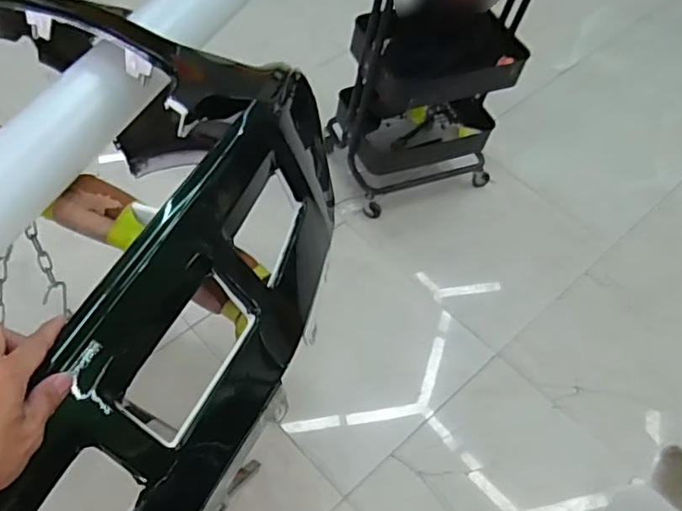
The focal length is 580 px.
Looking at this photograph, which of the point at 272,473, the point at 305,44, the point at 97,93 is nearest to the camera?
the point at 97,93

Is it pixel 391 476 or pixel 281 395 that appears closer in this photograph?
pixel 281 395

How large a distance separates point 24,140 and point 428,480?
46.66 inches

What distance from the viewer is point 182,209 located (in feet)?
1.655

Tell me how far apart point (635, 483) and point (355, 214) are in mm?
1038

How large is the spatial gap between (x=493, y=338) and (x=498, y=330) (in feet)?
0.092

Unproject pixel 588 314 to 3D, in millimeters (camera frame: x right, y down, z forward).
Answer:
(682, 176, 1727)

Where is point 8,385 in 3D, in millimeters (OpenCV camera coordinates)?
(-205, 80, 328)

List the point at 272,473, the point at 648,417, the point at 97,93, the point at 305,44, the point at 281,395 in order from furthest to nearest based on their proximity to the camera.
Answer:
the point at 305,44, the point at 648,417, the point at 272,473, the point at 97,93, the point at 281,395

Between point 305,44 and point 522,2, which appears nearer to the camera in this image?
point 522,2

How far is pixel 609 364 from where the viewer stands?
5.338 feet

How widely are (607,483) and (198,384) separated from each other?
3.651ft

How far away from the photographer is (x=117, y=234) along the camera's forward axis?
1.875ft

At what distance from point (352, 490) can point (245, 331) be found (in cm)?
96.0

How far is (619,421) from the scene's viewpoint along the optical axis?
160.1 centimetres

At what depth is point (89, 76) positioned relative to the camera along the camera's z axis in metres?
0.615

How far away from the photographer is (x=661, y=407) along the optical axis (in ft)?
5.224

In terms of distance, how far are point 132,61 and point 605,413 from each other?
4.899 feet

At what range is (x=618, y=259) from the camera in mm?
1838

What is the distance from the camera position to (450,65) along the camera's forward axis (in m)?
1.592

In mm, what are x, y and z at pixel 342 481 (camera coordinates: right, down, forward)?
(-1, 546, 1360)

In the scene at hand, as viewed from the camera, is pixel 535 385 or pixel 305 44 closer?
pixel 535 385

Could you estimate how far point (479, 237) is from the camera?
1929 mm
